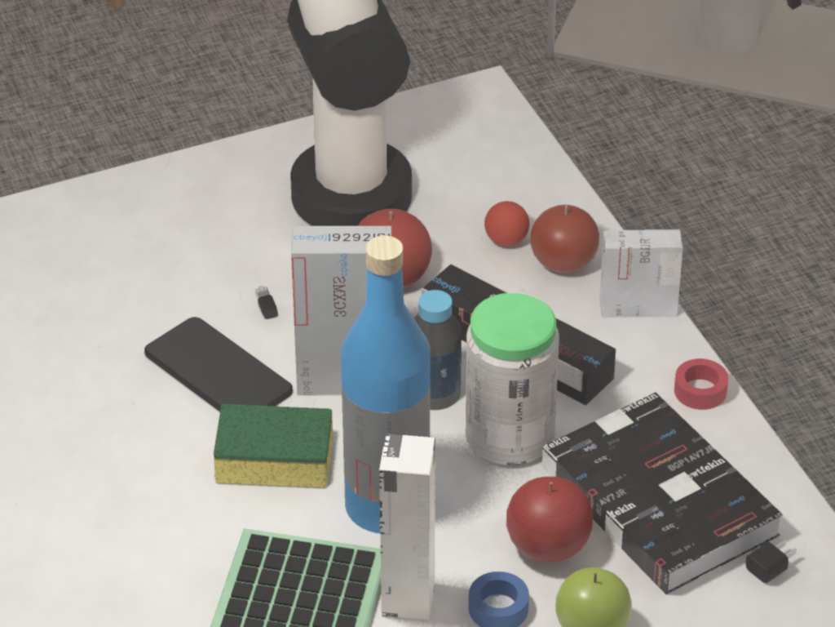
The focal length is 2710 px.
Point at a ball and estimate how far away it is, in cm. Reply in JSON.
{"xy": [506, 223], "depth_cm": 264.3}
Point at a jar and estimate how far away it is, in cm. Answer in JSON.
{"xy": [511, 378], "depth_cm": 237.0}
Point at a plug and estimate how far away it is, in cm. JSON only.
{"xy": [266, 303], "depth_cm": 259.4}
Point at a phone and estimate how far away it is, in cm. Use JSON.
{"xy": [216, 366], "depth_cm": 253.4}
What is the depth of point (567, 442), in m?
2.43
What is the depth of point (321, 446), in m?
2.42
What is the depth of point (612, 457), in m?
2.42
